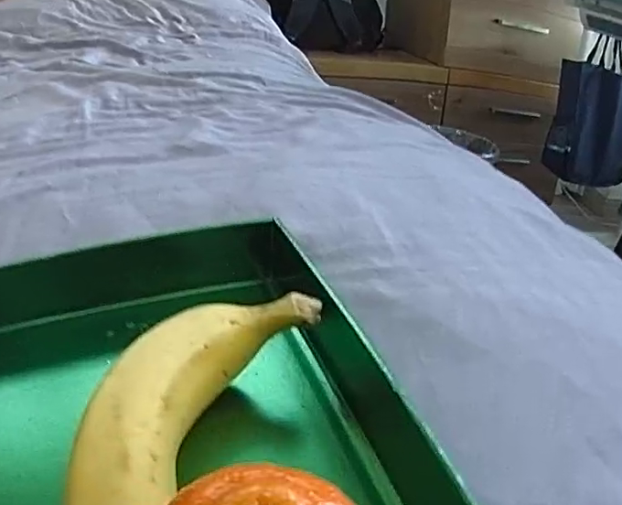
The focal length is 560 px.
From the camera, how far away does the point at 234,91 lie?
1.984 feet

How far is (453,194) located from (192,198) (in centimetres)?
17.3

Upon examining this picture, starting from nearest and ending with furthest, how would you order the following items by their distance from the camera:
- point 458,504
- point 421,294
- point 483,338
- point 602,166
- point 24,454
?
point 458,504 → point 24,454 → point 483,338 → point 421,294 → point 602,166

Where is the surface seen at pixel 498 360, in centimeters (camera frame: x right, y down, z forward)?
(7.6, 4.0, 21.6)

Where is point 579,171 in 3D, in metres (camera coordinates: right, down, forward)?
(0.696, -0.249, 1.359)

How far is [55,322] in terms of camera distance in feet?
0.750

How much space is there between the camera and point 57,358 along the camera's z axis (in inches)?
8.22

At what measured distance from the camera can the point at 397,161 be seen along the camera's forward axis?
433 mm

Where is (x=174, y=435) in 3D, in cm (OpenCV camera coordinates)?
(-3.9, 5.1, 14.9)

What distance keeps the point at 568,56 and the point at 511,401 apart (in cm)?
161.9

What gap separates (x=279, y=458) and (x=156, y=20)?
3.605 ft

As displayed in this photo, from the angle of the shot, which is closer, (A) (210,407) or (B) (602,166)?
(A) (210,407)

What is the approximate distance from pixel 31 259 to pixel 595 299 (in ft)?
0.920

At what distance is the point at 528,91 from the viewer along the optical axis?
1512 millimetres

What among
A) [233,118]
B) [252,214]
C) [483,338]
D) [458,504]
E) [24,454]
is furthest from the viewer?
[233,118]

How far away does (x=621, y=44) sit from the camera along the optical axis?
1289mm

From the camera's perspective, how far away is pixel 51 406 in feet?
0.609

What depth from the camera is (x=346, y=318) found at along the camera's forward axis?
0.620 ft

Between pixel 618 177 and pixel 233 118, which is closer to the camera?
pixel 233 118

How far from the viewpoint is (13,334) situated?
22.0 cm

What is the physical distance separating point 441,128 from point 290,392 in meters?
1.414

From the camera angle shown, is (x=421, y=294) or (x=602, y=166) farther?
(x=602, y=166)

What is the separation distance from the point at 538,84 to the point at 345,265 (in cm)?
149.4
